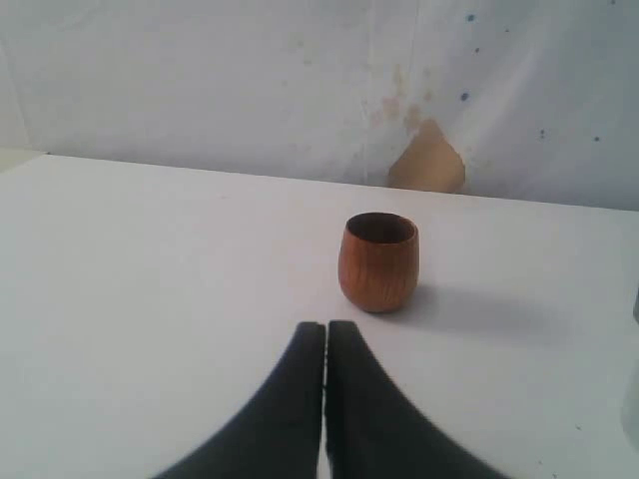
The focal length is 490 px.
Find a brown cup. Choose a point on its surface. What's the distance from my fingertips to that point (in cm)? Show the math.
Where the fingertips would meet: pixel (324, 348), depth: about 12.0 cm
Brown cup: pixel (377, 268), depth: about 42.6 cm
Ahead = object depth - fingertip depth = 42.6 - 12.0 = 30.6 cm
Right of the fingertips: about 5.0 cm
Down from the fingertips: about 1.3 cm
Straight-line distance = sqrt(ahead^2 + right^2 + down^2) = sqrt(30.6^2 + 5.0^2 + 1.3^2) = 31.0 cm
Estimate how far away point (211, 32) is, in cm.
70.9
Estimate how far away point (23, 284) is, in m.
0.485
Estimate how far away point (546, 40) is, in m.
0.645
